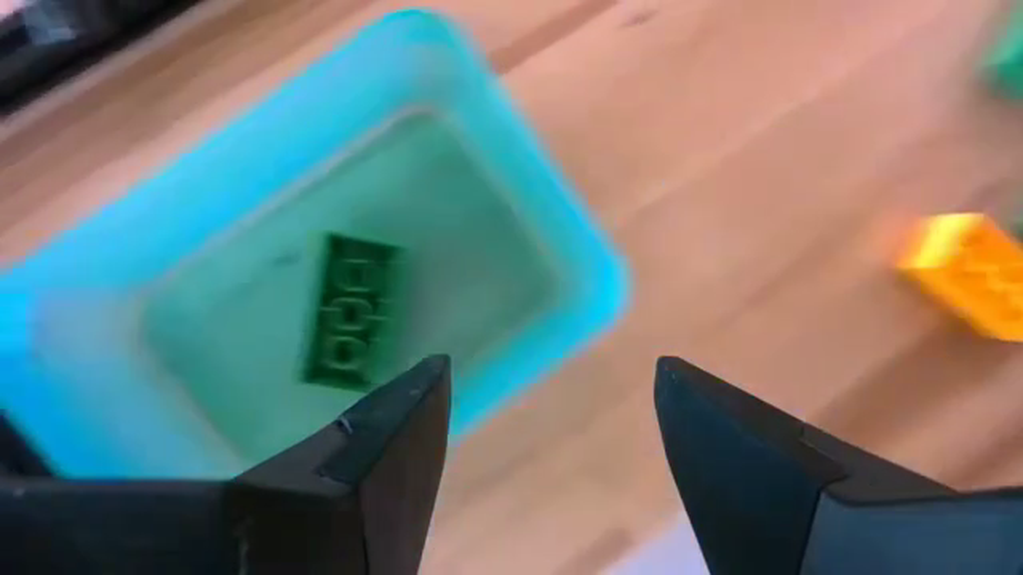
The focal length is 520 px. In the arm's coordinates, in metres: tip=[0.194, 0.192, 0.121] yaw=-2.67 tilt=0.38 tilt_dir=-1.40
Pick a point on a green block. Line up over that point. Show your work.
Green block: pixel (349, 334)
Where the gripper would land: (503, 337)
Offset right in the image ~ -0.068 m
Offset up in the image ~ 0.003 m
Image right, in the arm's axes = (cos(yaw), sin(yaw)) = (cos(-2.67), sin(-2.67)) = (-0.891, -0.454)
Image up, in the arm's axes = (-sin(yaw), cos(yaw)) = (0.454, -0.891)
Move = offset right * image right + offset up * image up = -0.068 * (-0.891, -0.454) + 0.003 * (0.454, -0.891) = (0.062, 0.028) m
Target = tip + move = (0.194, 0.192) + (0.062, 0.028) = (0.256, 0.220) m
Length of the move = sqrt(0.062**2 + 0.028**2) = 0.068 m
Lined up before the move (within 0.02 m)? 0.068 >= 0.02, so no
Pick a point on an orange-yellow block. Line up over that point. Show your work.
Orange-yellow block: pixel (964, 256)
Where the gripper would land: (503, 337)
Offset right in the image ~ 0.218 m
Offset up in the image ~ 0.038 m
Image right, in the arm's axes = (cos(yaw), sin(yaw)) = (cos(-2.67), sin(-2.67)) = (-0.891, -0.454)
Image up, in the arm's axes = (-sin(yaw), cos(yaw)) = (0.454, -0.891)
Move = offset right * image right + offset up * image up = 0.218 * (-0.891, -0.454) + 0.038 * (0.454, -0.891) = (-0.177, -0.133) m
Target = tip + move = (0.194, 0.192) + (-0.177, -0.133) = (0.017, 0.059) m
Length of the move = sqrt((-0.177)**2 + (-0.133)**2) = 0.221 m
Lined up before the move (within 0.02 m)? 0.221 >= 0.02, so no
